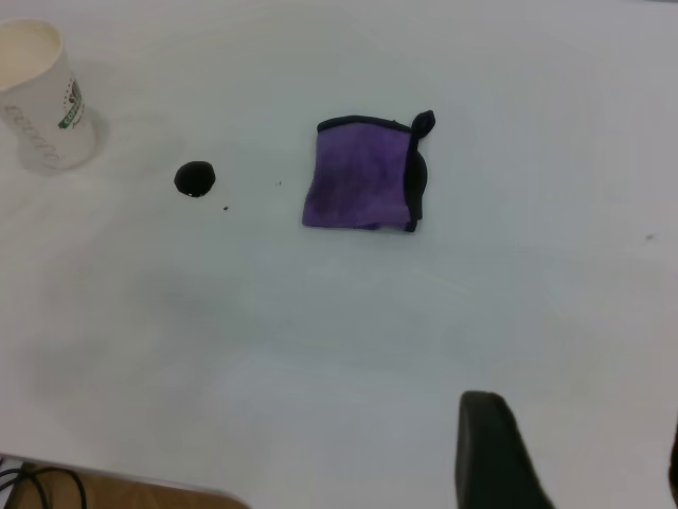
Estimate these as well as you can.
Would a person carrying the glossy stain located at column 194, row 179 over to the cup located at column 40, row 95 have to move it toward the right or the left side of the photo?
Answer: left
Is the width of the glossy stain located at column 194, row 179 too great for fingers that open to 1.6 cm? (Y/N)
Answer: Y
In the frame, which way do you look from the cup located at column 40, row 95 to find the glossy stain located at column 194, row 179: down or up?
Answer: down
